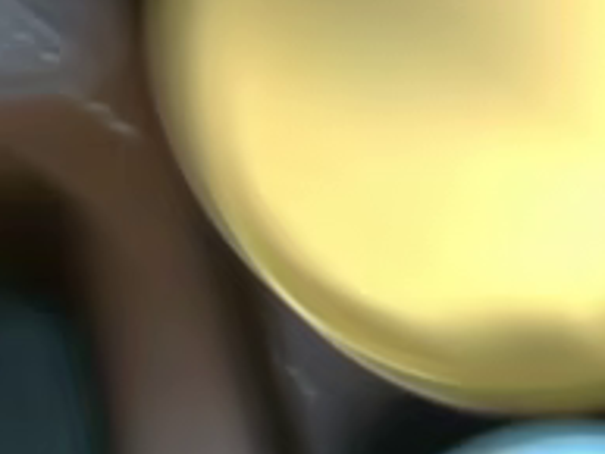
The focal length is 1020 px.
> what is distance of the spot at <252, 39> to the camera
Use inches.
About 10.7 in.
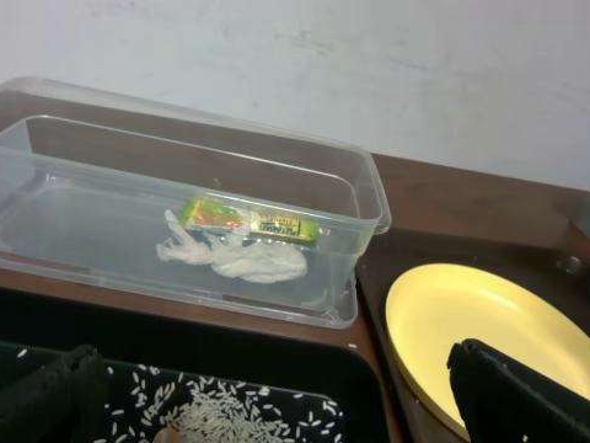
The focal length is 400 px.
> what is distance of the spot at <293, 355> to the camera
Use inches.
About 9.8 in.
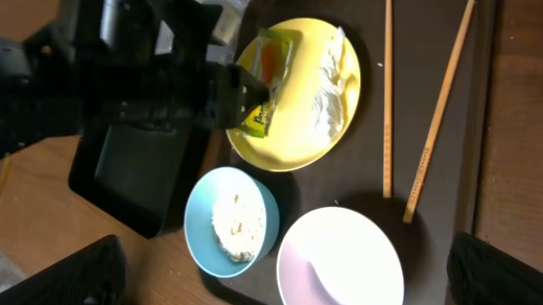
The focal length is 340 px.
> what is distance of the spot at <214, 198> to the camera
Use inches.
About 16.8 in.
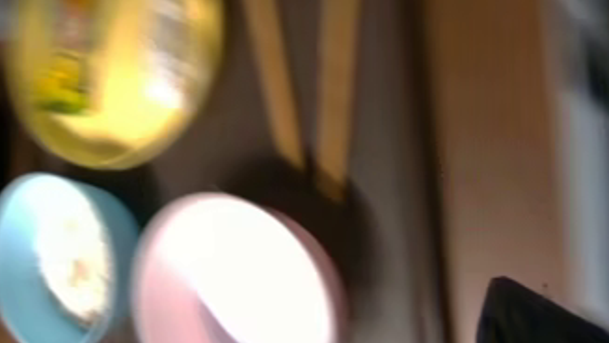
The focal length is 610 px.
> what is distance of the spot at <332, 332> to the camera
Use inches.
About 11.8 in.
